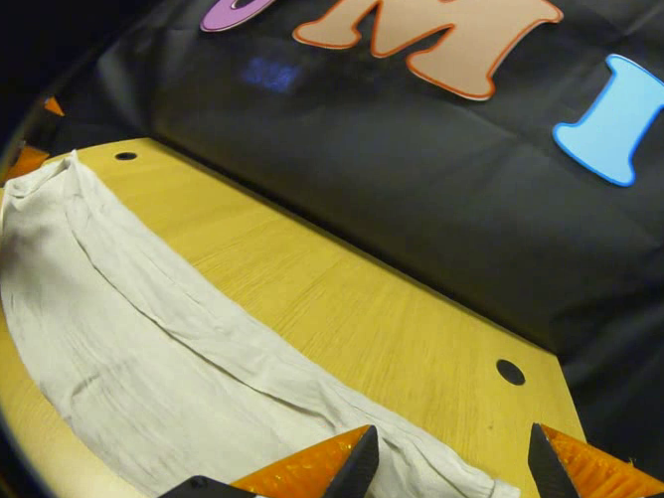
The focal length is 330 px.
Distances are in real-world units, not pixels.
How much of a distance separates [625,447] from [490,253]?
0.567 meters

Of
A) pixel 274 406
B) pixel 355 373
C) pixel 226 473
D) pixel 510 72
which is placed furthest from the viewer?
pixel 510 72

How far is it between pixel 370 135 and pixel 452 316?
0.372m

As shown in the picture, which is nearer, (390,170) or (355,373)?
(355,373)

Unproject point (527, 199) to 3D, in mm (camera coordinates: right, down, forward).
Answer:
(293, -100, 426)

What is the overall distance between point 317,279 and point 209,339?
0.208 meters

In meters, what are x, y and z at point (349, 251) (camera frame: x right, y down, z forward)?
(0.030, 0.006, 0.560)

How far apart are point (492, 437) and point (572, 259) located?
0.361 metres

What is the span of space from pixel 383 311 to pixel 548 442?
13.25 inches

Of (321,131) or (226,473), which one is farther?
(321,131)

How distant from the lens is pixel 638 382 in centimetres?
39.0

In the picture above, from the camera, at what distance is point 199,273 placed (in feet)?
1.100

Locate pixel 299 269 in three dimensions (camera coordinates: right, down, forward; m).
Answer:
(-0.045, 0.031, 0.444)

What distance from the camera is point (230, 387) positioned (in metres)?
0.218

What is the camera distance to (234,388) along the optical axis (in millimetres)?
217

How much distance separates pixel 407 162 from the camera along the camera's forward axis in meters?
0.494

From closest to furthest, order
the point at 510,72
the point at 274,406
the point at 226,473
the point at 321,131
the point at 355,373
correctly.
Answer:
the point at 226,473, the point at 274,406, the point at 355,373, the point at 510,72, the point at 321,131

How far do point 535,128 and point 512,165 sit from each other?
83mm

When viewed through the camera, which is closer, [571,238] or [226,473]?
[226,473]

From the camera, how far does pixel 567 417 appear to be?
0.298m

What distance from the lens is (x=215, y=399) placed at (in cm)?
20.1

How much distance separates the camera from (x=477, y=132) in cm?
43.7

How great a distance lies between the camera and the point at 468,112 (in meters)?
0.436
